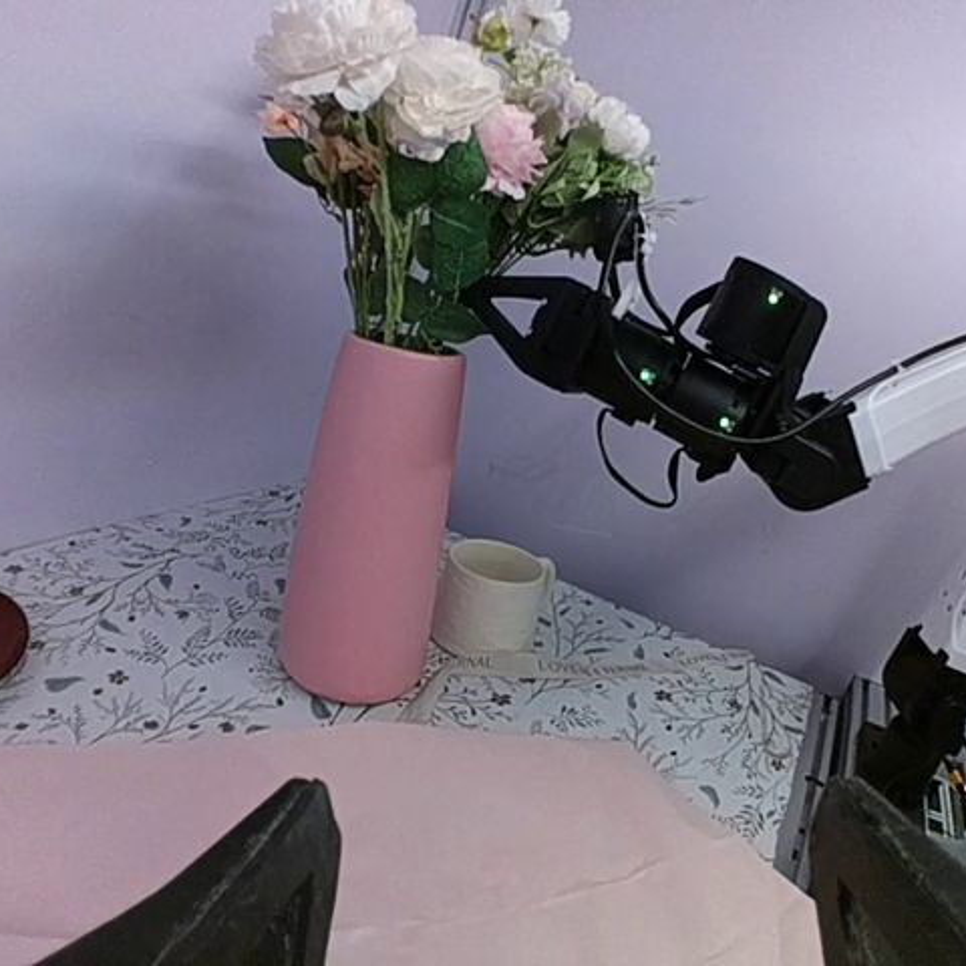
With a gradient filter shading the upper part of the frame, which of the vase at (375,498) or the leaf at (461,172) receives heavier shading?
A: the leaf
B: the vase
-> A
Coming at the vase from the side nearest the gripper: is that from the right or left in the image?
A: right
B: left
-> A
